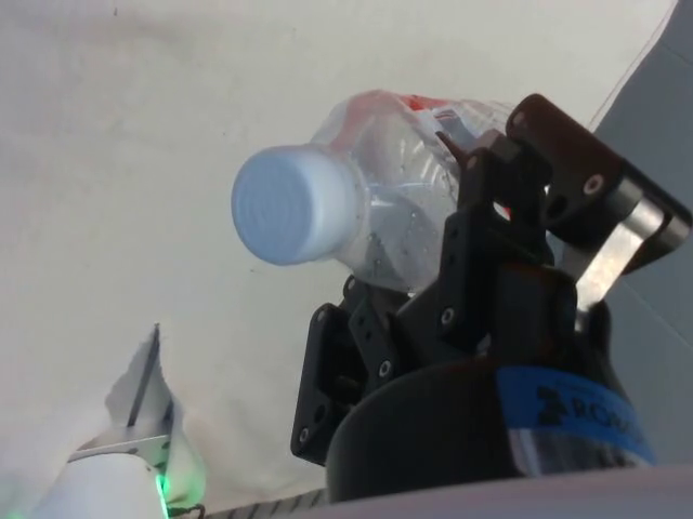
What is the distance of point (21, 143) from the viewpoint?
1.446 feet

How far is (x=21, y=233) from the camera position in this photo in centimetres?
48.9

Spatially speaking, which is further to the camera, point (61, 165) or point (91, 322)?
point (91, 322)

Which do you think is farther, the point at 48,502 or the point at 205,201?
the point at 48,502

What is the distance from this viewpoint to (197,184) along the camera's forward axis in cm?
53.2

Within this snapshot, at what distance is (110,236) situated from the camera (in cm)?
52.8

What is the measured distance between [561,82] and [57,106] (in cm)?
46.0

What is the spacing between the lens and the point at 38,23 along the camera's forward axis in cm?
39.4

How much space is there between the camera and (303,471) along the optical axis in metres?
0.994

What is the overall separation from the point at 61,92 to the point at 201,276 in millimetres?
221

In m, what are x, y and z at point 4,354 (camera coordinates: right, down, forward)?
(-0.291, 0.070, 0.563)

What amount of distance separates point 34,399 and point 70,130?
0.292 metres

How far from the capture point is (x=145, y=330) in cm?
62.3

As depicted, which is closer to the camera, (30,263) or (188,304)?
(30,263)

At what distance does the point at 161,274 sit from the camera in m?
0.582

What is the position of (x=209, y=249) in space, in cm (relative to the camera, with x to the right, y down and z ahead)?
(-12.4, -2.0, 58.8)

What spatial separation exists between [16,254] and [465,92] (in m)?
0.398
